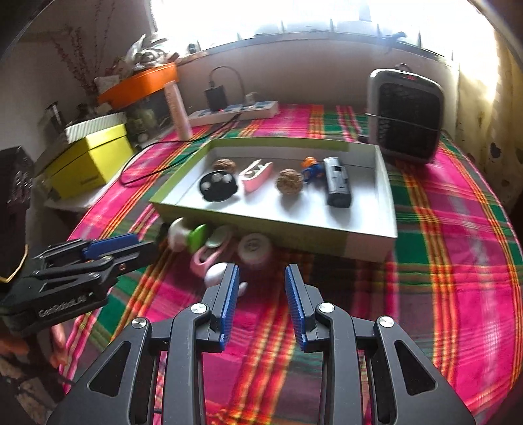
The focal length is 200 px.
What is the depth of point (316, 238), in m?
0.15
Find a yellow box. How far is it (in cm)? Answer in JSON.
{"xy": [93, 158], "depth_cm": 31.9}
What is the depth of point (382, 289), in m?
0.13
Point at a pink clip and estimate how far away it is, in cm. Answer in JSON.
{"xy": [257, 173], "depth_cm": 24.0}
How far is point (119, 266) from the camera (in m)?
0.11
